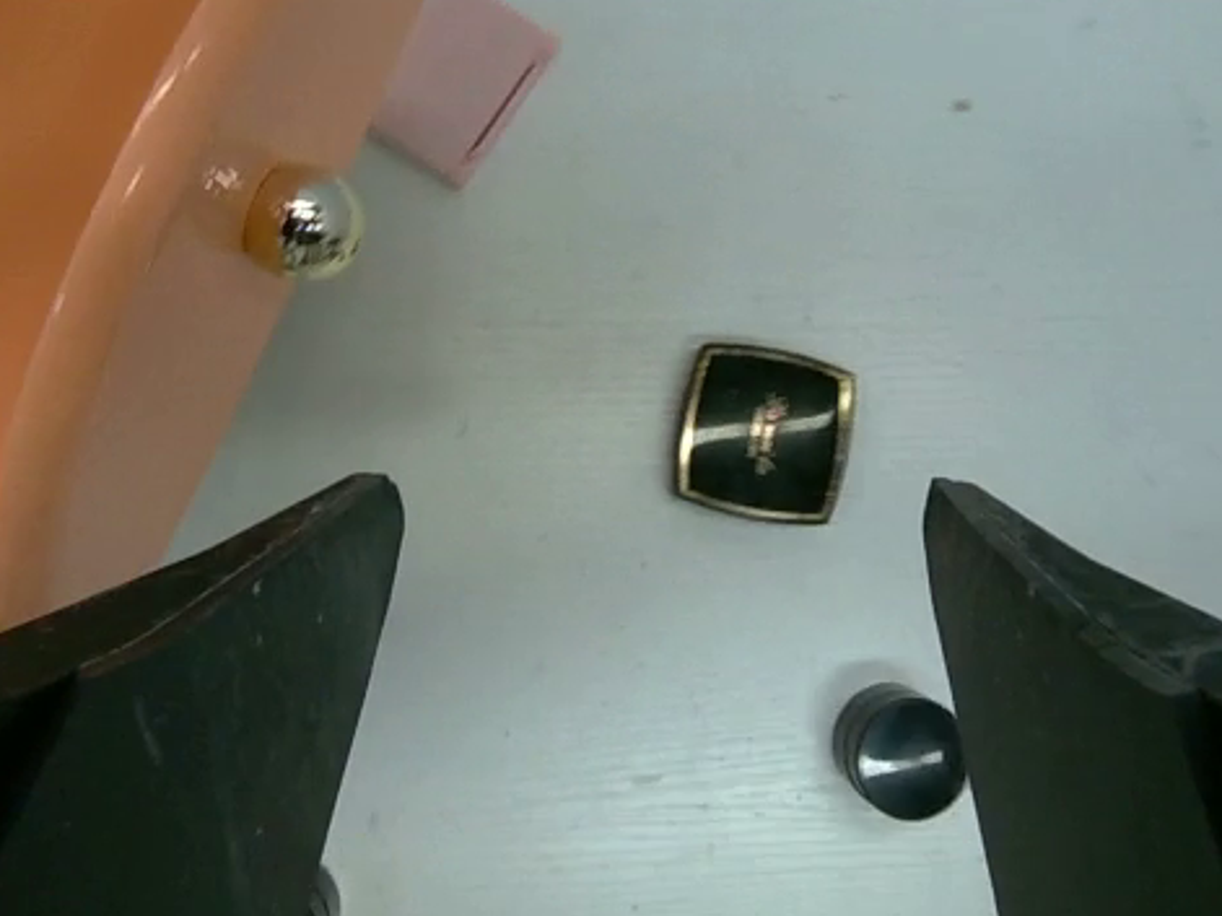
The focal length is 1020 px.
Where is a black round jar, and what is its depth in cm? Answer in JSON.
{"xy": [896, 753], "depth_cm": 37.7}
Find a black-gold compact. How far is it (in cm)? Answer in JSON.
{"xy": [766, 432], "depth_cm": 40.1}
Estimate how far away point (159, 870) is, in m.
0.087
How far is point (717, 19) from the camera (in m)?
0.439
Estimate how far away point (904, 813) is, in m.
0.377
